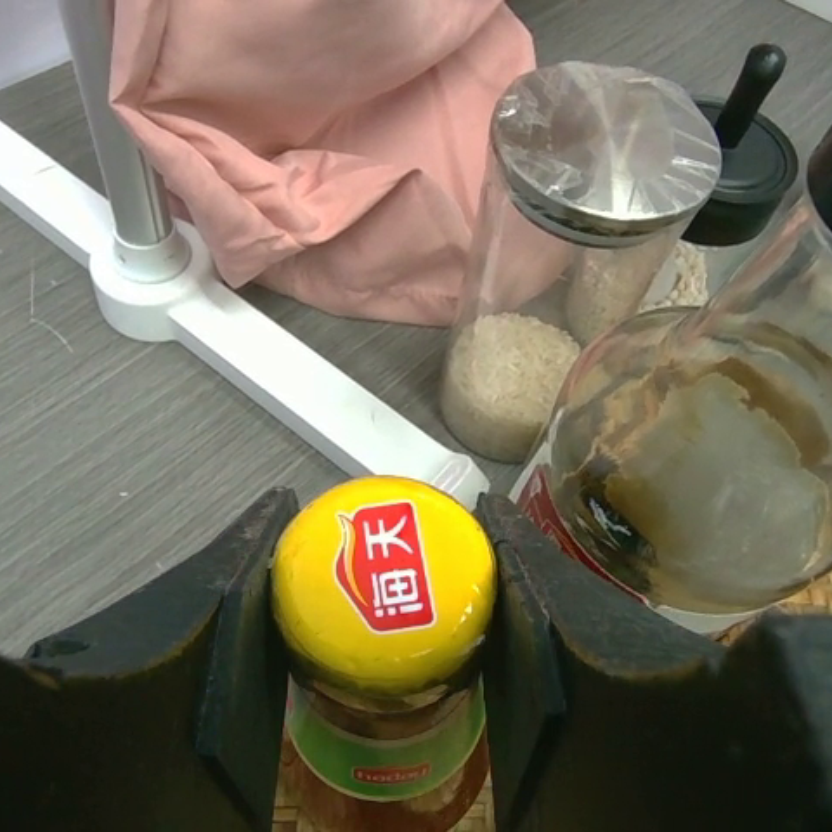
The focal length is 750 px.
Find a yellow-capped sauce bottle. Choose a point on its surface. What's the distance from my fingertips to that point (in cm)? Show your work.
Where the fingertips would meet: at (384, 510), depth ≈ 14.9 cm
Yellow-capped sauce bottle: at (383, 579), depth ≈ 10.3 cm
Forward = object depth − fingertip depth = 10.3 − 14.9 = -4.6 cm
Right of the fingertips ≈ 0.1 cm
Down from the fingertips ≈ 0.4 cm
Straight-line distance = √(forward² + right² + down²) = √((-4.6)² + 0.1² + 0.4²) = 4.6 cm
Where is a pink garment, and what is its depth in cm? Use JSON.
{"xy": [302, 104], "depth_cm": 29.1}
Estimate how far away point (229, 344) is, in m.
0.331
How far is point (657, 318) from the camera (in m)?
0.155
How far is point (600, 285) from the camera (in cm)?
23.0
